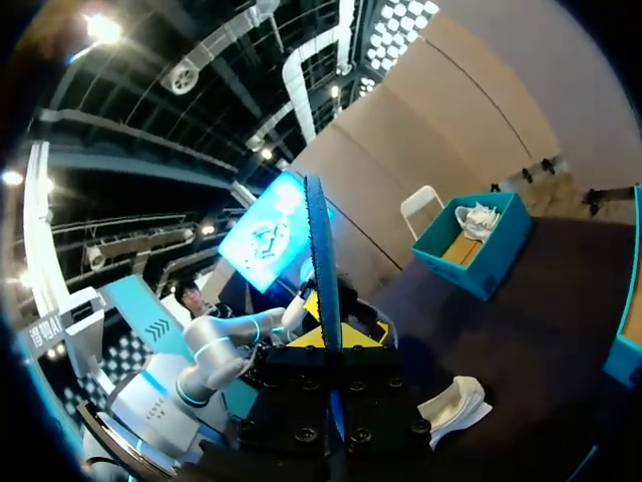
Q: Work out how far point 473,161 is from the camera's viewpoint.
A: 1.92 metres.
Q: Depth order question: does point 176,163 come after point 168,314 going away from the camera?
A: Yep.
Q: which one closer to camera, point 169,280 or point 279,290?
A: Point 279,290.
